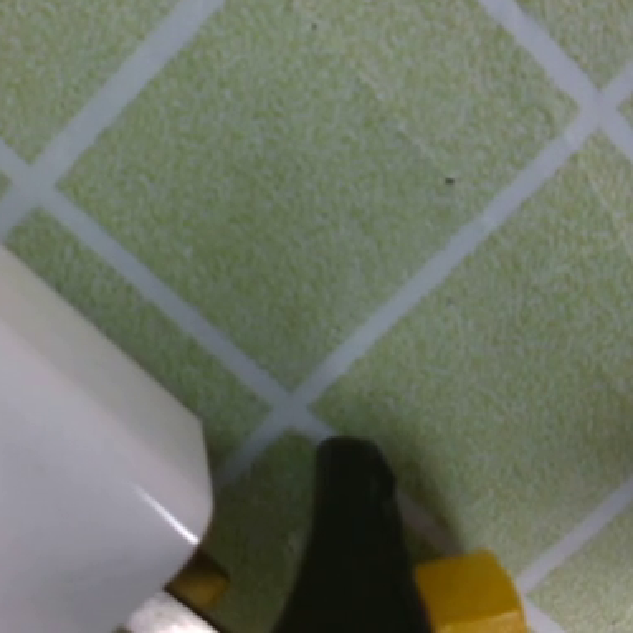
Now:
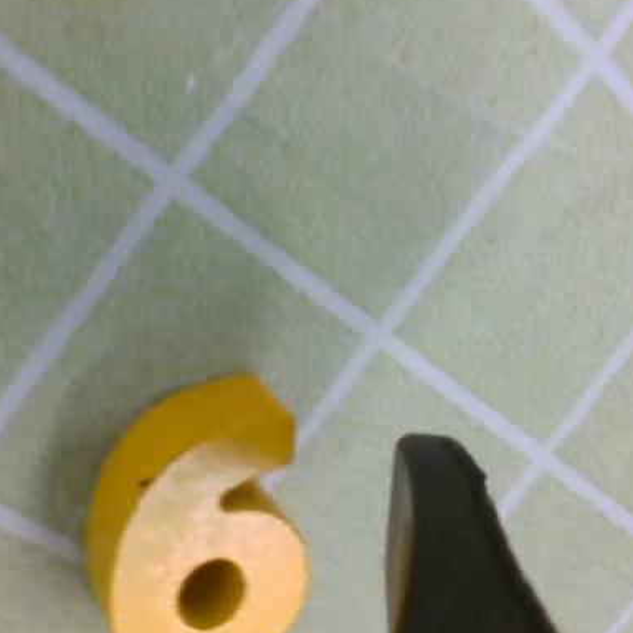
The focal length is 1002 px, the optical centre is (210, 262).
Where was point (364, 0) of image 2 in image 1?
out of view
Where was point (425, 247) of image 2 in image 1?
out of view
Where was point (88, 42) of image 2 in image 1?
out of view
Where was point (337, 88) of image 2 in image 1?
out of view
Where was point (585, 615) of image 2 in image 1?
out of view
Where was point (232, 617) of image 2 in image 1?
out of view
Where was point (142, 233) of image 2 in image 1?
out of view
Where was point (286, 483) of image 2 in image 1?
out of view
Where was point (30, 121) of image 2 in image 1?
out of view
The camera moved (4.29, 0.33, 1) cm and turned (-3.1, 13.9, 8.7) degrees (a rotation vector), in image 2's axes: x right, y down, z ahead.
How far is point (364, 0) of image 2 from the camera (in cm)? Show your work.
In image 1: out of view, so can't triangulate
Estimated depth: about 12.0 cm
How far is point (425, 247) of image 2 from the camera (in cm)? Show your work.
In image 1: out of view, so can't triangulate
Estimated depth: about 13.4 cm
